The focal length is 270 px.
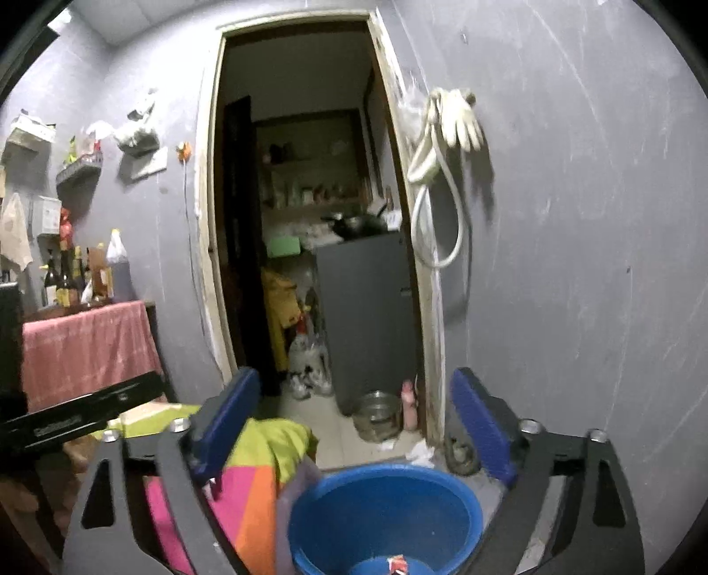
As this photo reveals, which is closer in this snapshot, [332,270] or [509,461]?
[509,461]

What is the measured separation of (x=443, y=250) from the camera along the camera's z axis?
838 mm

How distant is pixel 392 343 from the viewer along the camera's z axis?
4.096ft

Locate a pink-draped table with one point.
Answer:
(83, 350)

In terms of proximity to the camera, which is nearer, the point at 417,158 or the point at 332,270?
the point at 417,158

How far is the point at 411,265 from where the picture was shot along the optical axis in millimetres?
947

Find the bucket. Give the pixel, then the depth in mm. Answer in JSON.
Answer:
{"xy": [380, 471], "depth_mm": 393}

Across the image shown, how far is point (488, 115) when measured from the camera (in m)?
0.518

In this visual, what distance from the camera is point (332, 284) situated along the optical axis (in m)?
1.187

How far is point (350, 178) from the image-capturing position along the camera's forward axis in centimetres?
204.0

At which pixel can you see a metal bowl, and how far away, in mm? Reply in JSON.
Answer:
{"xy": [378, 416], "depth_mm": 1047}

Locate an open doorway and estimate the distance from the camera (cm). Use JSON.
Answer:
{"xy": [309, 221], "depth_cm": 205.1}

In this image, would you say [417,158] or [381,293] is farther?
[381,293]

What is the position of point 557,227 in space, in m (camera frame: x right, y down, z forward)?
(0.404, -0.131, 0.406)

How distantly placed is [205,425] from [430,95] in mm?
904

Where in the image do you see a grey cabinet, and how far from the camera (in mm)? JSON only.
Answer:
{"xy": [367, 319], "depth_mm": 1226}

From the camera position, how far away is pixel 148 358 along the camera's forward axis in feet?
2.149

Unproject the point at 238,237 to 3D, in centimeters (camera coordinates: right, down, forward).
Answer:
(-68.9, -34.8, 154.8)

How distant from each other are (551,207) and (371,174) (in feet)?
5.669

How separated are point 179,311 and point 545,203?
1058mm

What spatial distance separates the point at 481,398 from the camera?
3.53 inches

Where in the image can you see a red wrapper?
(398, 564)

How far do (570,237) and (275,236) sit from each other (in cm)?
193.4
